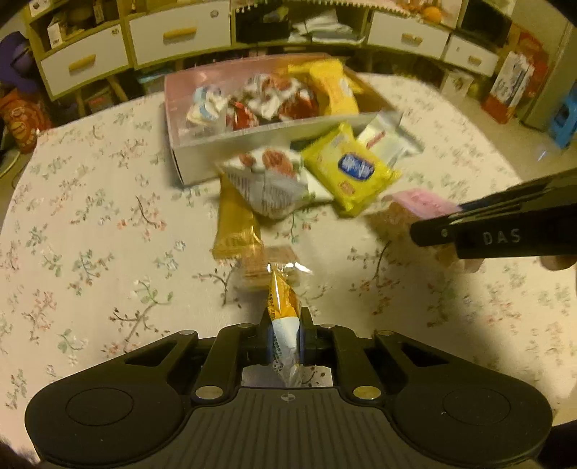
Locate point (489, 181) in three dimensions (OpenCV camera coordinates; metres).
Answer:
(0.283, -0.097, 0.297)

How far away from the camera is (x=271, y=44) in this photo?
2.708 ft

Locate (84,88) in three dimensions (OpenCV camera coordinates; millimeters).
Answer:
(-835, -654, 705)

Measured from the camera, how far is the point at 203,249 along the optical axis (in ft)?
0.712

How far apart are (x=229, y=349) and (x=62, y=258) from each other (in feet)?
0.791

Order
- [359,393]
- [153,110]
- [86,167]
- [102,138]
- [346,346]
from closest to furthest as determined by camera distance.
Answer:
[359,393]
[346,346]
[86,167]
[102,138]
[153,110]

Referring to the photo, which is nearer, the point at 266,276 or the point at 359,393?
the point at 359,393

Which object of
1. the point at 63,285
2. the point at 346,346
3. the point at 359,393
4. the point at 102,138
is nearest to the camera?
the point at 359,393

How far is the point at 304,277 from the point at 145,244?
142 mm

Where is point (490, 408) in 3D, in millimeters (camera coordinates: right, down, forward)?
(49, 39, 43)

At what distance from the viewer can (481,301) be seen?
0.203m

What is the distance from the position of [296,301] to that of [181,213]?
15.5 centimetres

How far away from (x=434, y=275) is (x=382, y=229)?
0.063 metres

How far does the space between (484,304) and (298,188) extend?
7.87 inches

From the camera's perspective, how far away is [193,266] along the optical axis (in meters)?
0.208

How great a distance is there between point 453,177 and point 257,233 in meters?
0.256

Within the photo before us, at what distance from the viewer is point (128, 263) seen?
8.06 inches

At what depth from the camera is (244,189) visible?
211 millimetres

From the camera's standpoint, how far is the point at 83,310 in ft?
0.586

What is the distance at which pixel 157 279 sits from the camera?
20.0cm

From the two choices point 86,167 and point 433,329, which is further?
point 86,167

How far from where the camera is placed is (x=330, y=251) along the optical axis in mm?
218

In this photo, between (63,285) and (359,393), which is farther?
(63,285)
